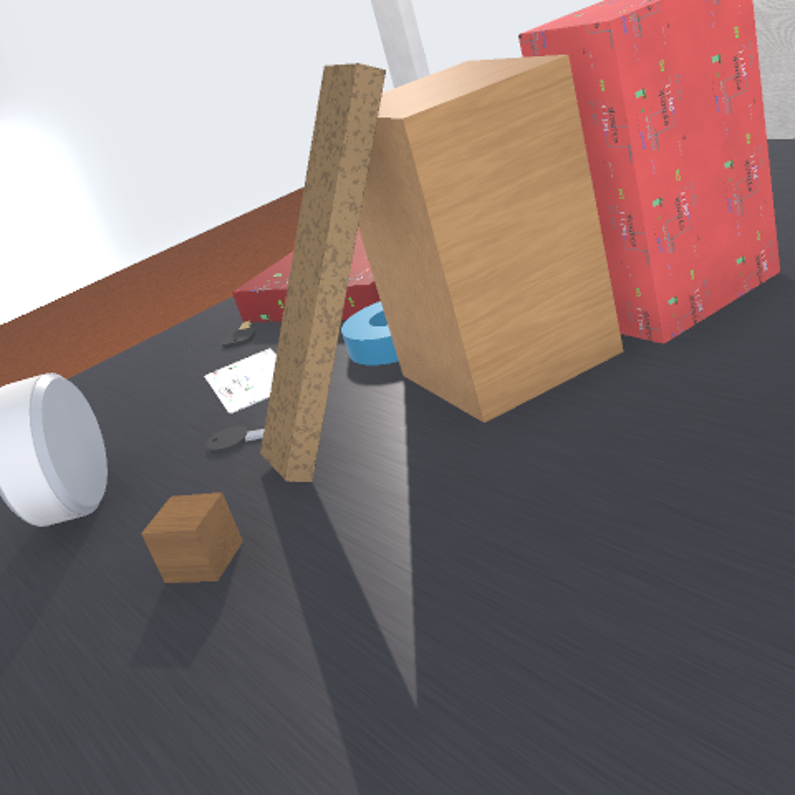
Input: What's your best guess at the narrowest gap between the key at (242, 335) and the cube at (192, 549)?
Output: Around 27.5 centimetres.
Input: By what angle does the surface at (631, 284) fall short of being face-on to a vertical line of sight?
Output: Around 90°.
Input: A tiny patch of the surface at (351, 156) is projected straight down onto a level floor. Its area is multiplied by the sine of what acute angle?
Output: Around 1°.
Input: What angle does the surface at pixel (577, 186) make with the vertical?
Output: Around 0°.
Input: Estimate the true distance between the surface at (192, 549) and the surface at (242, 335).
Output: Around 32.4 centimetres.
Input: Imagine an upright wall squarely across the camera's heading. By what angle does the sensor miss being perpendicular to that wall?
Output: Around 65°.
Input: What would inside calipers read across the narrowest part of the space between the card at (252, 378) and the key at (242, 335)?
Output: Around 3.2 centimetres.
